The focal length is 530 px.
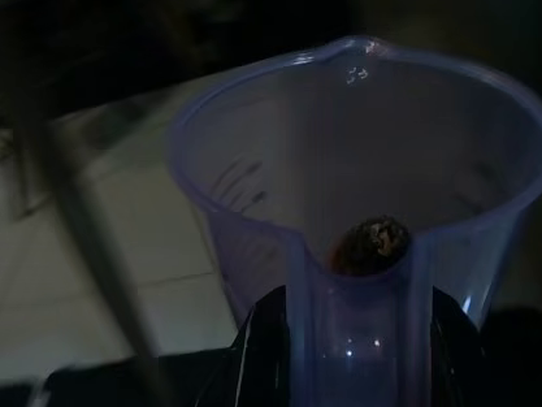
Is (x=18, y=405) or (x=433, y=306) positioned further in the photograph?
(x=18, y=405)

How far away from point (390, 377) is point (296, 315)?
21 millimetres

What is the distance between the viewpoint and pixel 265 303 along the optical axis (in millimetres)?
83

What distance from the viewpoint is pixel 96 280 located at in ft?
2.22

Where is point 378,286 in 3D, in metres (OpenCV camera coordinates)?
(0.018, 0.014, 0.086)

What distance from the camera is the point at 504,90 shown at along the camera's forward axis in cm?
12.4

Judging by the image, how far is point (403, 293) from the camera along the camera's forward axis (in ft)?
0.28

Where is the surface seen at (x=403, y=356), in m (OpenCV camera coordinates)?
(0.021, 0.025, 0.084)

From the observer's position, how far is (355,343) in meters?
0.09

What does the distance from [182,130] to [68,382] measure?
96.2 centimetres

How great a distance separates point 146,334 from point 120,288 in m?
0.10

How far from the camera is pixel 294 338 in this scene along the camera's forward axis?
0.08 m

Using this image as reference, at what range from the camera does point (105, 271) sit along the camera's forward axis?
673 mm

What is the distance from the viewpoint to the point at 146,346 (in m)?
0.77

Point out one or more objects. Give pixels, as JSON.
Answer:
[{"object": "jug", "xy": [369, 160]}]

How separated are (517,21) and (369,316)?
3.003 feet
